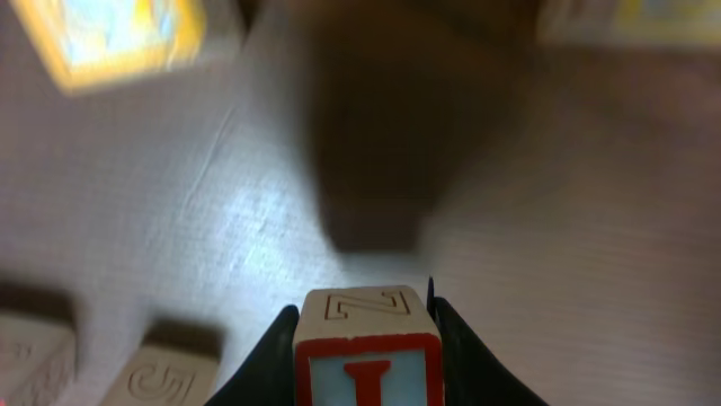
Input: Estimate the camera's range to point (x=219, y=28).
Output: approx. 0.086 meters
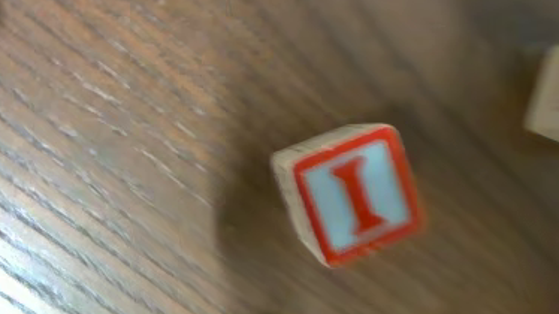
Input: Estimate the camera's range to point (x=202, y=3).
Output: approx. 0.143 meters
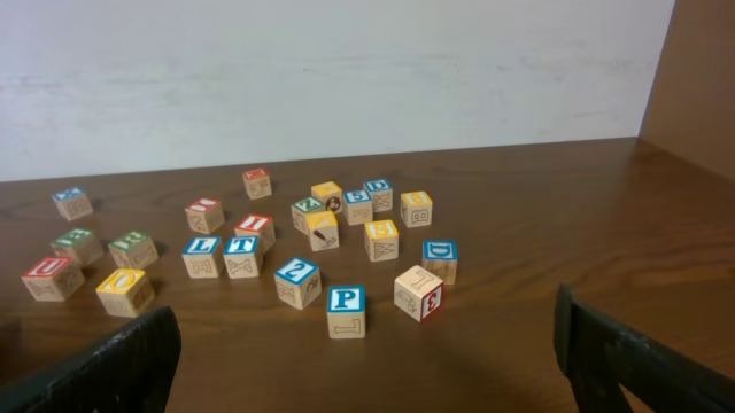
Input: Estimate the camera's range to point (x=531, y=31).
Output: approx. 0.560 meters
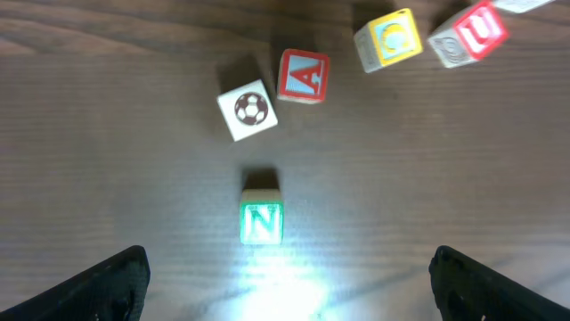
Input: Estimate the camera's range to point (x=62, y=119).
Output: approx. 0.201 meters
